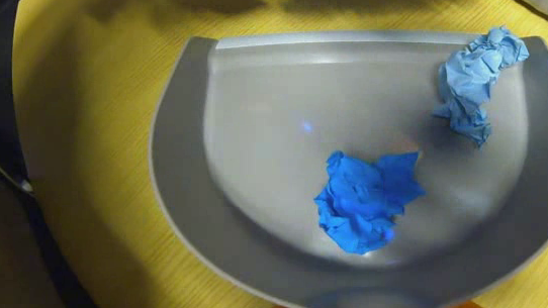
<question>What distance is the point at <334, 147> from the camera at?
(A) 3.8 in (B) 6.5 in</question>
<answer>(B)</answer>
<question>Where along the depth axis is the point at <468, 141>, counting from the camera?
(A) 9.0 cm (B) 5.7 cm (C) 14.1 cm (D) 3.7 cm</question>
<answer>(C)</answer>
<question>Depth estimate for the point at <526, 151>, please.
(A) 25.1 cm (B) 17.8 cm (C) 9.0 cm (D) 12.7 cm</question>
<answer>(D)</answer>
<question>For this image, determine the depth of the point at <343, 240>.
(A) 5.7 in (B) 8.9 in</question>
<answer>(A)</answer>
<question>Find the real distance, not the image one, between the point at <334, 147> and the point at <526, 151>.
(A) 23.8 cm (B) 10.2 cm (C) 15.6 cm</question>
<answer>(B)</answer>
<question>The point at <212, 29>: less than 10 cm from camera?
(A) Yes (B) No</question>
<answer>(B)</answer>
